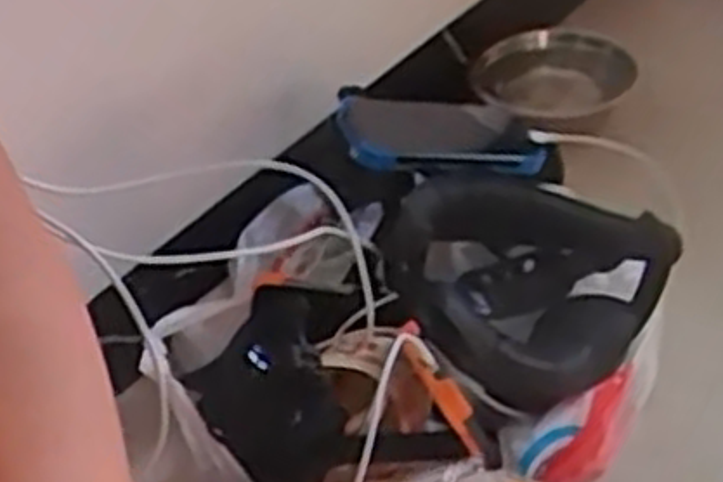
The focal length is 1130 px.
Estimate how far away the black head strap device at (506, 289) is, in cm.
80.6
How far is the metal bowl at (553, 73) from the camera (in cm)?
119.5
